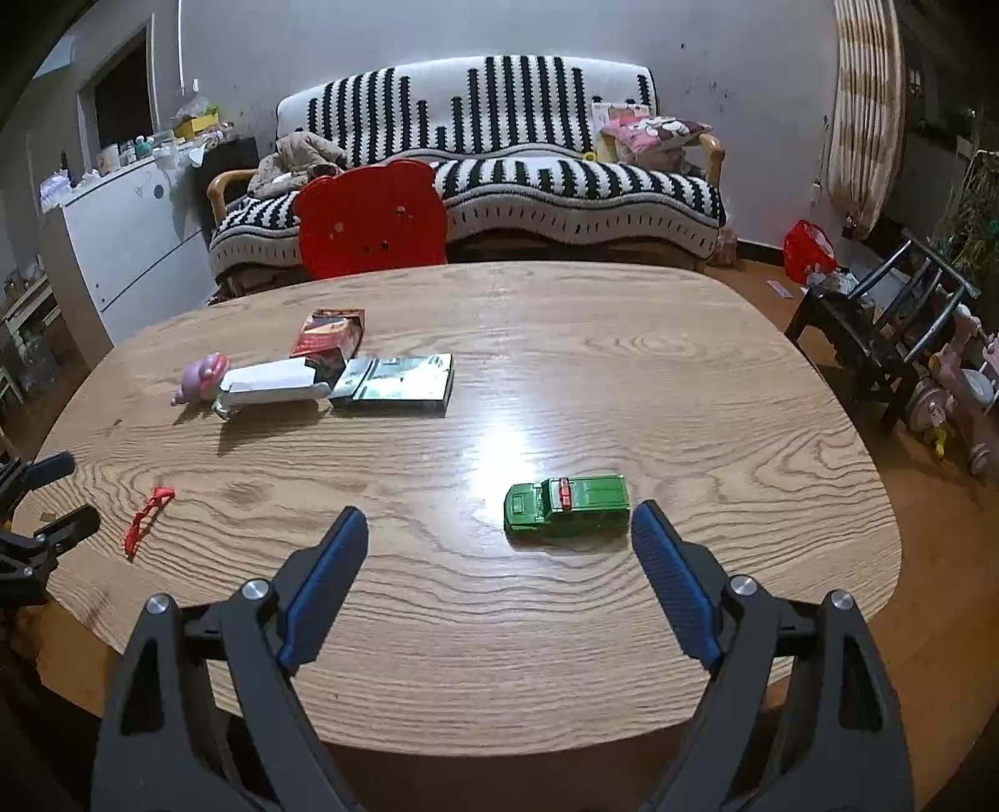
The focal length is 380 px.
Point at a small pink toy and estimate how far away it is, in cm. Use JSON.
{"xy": [203, 376], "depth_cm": 30.5}
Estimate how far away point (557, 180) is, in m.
0.88
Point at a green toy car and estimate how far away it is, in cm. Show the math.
Location: (577, 506)
Opposite edges: (504, 510), (629, 503)
Span in the image = √((629 − 504)² + (510 − 503)²) = 125 px
Real span ≈ 7.5 cm
Distance = focal length × real span / span in the image = 380 × 7.5 / 125 = 22.8 cm
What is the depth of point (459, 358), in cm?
35.4
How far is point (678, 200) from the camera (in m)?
0.87
